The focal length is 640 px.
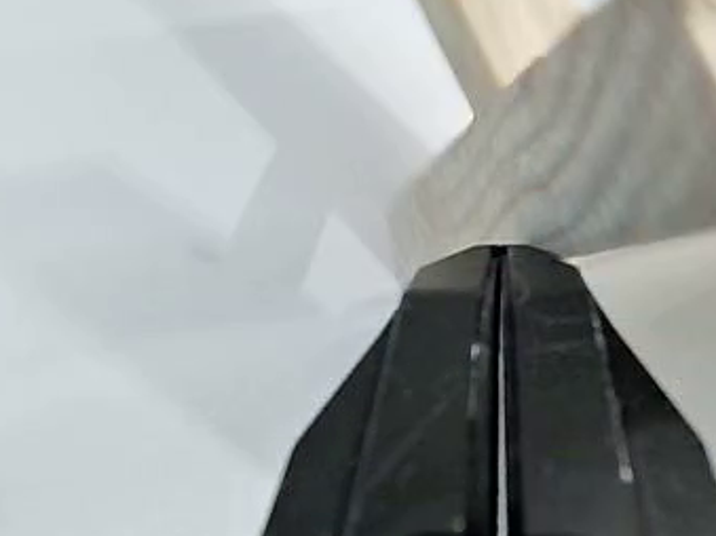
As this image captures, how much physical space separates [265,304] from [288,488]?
0.426 feet

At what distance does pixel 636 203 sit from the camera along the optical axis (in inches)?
2.83

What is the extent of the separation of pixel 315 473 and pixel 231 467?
105mm

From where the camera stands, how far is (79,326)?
0.19 meters

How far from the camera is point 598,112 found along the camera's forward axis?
7.2 cm

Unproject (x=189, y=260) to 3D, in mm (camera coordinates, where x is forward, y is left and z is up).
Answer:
(205, 48, 3)

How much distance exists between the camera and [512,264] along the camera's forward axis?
82 mm

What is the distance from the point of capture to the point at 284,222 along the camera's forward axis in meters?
0.21

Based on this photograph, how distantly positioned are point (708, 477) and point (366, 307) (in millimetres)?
139

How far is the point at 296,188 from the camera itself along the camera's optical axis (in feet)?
0.72

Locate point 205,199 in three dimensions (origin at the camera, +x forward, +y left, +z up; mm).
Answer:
(219, 47, 23)

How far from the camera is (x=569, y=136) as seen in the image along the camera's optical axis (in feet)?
0.27

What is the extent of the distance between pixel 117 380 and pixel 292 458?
0.13 meters

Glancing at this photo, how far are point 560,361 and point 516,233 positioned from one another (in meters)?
0.04

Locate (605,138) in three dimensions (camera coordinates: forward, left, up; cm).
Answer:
(7.3, -3.0, 1.6)

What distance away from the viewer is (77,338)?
0.629 ft

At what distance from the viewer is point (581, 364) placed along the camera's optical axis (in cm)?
6.3
